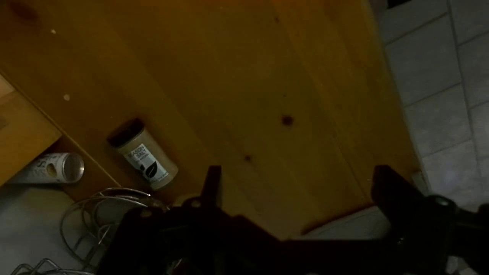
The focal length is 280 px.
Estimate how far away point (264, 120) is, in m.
0.347
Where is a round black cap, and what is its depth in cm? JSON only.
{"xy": [131, 128], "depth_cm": 33.4}
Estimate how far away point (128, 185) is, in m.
0.416
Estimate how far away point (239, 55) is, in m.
0.309
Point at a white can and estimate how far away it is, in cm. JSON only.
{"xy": [58, 167], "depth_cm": 35.4}
